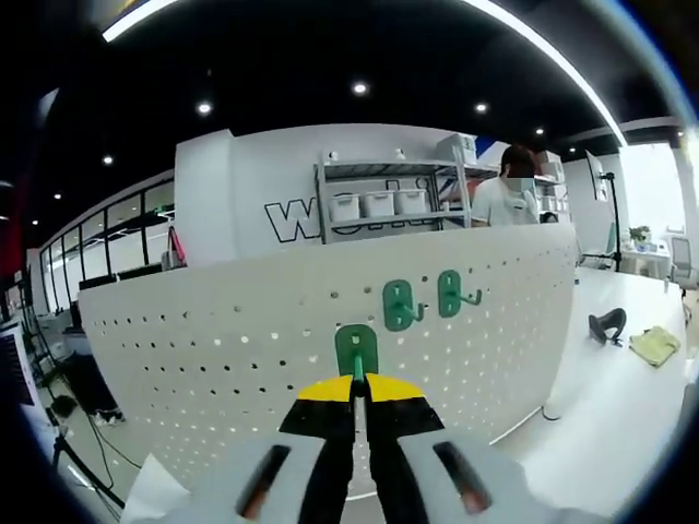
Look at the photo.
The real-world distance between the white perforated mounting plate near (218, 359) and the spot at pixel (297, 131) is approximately 9.3 ft.
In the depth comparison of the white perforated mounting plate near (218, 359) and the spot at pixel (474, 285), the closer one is the white perforated mounting plate near (218, 359).
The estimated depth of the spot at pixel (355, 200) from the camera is 6.7 ft.
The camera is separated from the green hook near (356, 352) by 0.4 ft.
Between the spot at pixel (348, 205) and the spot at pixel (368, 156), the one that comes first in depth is the spot at pixel (348, 205).
